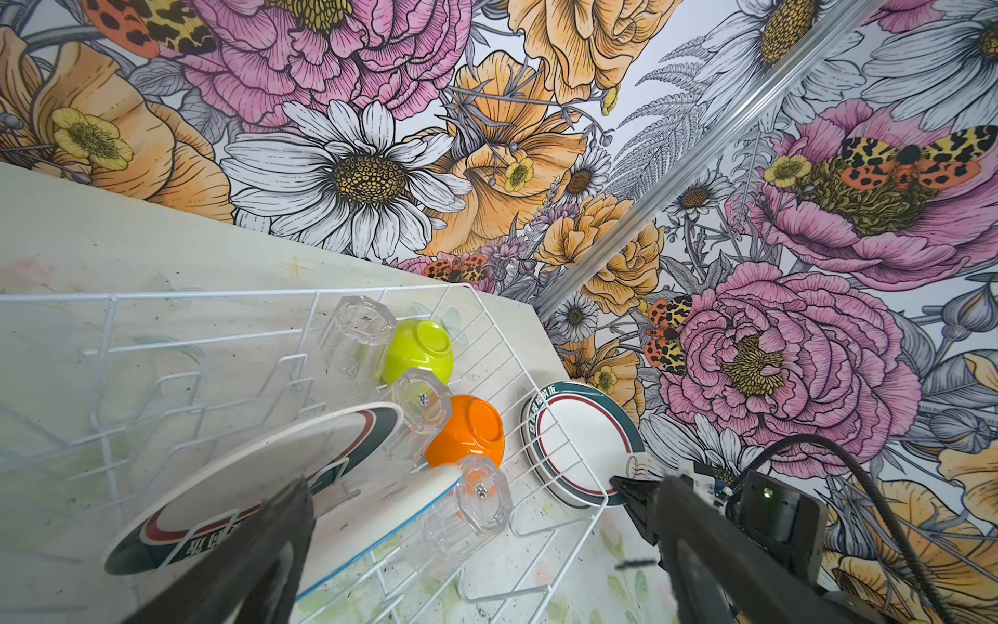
**Where would the dish rack at column 143, row 382 land, bottom or top, once the image is given a quarter-turn clockwise?**
top

**Poking the dish rack at column 143, row 382 so it moves toward the image's vertical centre line: right or left side?**
left

